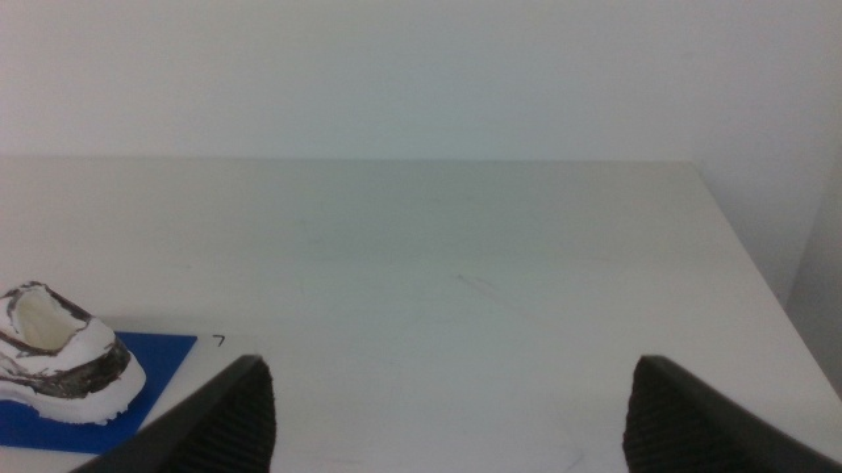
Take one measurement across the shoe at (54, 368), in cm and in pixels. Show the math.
Real size ≈ 6.1 cm
Endpoints: (30, 405), (89, 315)
Apparent size = √((89 - 30)² + (405 - 315)²) = 108 px
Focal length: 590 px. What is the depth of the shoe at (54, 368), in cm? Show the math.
Depth = focal length · real size / apparent size = 590 · 6.1 / 108 = 33.3 cm
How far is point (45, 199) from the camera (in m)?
0.605
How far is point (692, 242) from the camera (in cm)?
51.1
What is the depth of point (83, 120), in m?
0.674
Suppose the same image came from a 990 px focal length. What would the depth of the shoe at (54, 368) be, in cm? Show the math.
Depth = focal length · real size / apparent size = 990 · 6.1 / 108 = 55.9 cm
